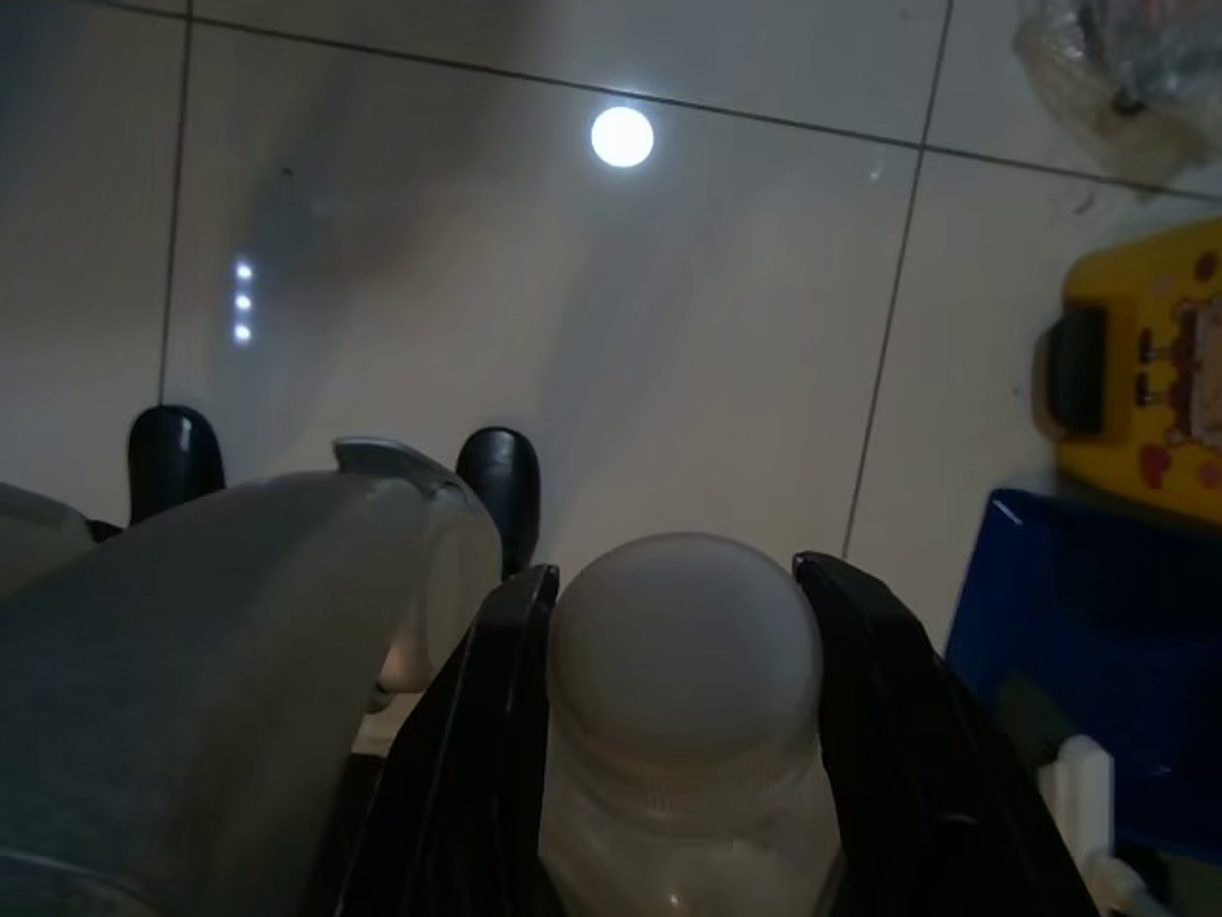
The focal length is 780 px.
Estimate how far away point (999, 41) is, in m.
0.574
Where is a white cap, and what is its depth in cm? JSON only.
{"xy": [682, 652], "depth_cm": 8.9}
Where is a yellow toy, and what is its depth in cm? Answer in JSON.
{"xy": [1148, 363], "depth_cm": 51.9}
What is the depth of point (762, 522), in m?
0.622
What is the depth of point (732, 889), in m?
0.096
